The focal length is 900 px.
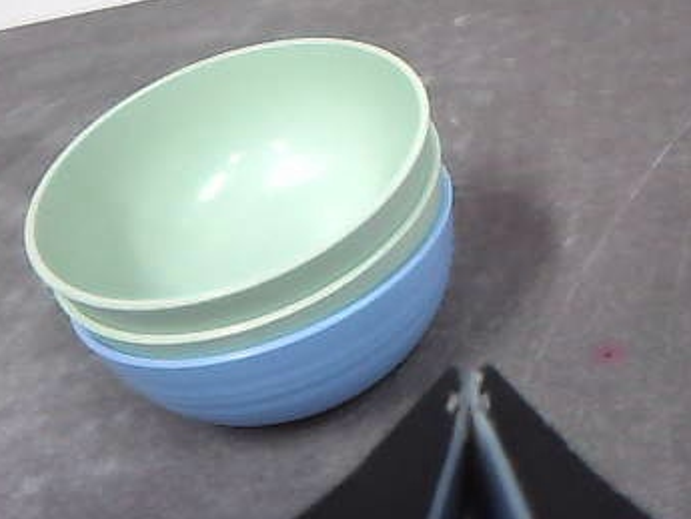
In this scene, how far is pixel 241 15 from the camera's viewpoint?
0.71 m

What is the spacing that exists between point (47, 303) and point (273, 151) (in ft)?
0.47

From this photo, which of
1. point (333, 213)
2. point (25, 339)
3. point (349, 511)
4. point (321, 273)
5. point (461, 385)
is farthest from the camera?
point (25, 339)

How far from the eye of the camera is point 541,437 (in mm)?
105

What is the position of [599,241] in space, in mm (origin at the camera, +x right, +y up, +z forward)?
(101, 7, 352)

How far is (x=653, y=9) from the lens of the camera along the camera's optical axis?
1.673ft

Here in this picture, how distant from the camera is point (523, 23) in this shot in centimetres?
54.8

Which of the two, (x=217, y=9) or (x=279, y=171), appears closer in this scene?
(x=279, y=171)

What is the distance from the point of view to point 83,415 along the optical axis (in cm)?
36.5

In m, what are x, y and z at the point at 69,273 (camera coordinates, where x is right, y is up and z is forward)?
(-0.088, -0.004, 0.309)

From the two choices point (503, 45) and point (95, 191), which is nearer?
point (95, 191)

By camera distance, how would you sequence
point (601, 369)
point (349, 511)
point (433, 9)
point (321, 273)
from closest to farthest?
point (349, 511)
point (321, 273)
point (601, 369)
point (433, 9)

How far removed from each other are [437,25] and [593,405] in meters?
0.36

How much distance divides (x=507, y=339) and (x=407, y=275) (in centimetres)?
6.3

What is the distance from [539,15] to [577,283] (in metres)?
0.27

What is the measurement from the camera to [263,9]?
71.0 cm

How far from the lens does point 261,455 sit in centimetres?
31.7

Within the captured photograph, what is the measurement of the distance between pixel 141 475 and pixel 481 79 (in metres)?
0.29

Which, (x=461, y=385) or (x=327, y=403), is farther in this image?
(x=327, y=403)

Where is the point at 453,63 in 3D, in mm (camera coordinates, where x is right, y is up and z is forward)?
(64, 117, 531)

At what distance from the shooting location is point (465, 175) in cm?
42.5

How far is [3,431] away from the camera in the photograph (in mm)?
372

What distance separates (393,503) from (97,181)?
0.27 metres
